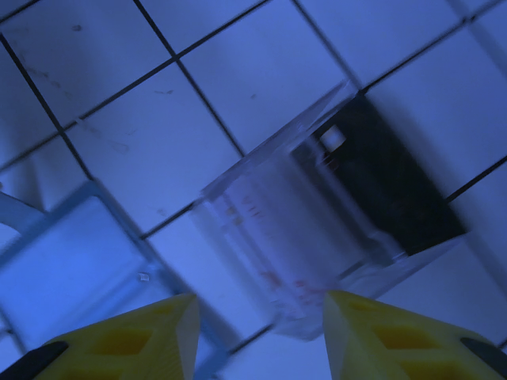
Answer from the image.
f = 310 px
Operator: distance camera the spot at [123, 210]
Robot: 22.2 centimeters
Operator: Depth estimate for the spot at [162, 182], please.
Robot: 22.4 centimeters
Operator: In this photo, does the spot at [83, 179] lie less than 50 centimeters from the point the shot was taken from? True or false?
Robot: true
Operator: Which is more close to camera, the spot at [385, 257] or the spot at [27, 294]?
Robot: the spot at [385, 257]
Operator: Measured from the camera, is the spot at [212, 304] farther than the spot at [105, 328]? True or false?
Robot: true
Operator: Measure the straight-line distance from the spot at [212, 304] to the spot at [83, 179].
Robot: 12.9 centimeters
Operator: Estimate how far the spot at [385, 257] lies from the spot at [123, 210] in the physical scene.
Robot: 17.4 centimeters
